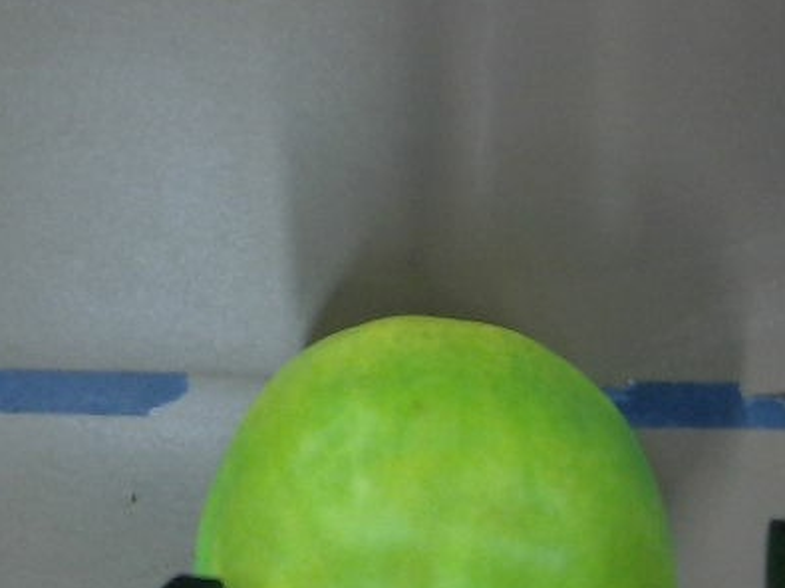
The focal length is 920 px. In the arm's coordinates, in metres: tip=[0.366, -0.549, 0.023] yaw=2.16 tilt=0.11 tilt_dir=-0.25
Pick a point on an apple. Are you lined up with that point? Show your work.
Apple: at (438, 513)
Where the gripper would land: (481, 471)
Offset right in the picture ≈ -0.005 m
Offset up in the picture ≈ 0.024 m, after correcting for the viewing angle (in raw pixels, the point is below the landing spot)
Picture right, in the arm's axes = (cos(yaw), sin(yaw)) = (cos(2.16), sin(2.16)) = (-0.556, 0.831)
Picture up, in the arm's axes = (-sin(yaw), cos(yaw)) = (-0.831, -0.556)
Move = offset right × picture right + offset up × picture up = -0.005 × (-0.556, 0.831) + 0.024 × (-0.831, -0.556) = (-0.017, -0.017) m
New position = tip + move = (0.366, -0.549) + (-0.017, -0.017) = (0.349, -0.566) m
Distance to move = √((-0.017)² + (-0.017)²) = 0.024 m
Lined up (within 0.02 m)? 0.024 ≥ 0.02, so no
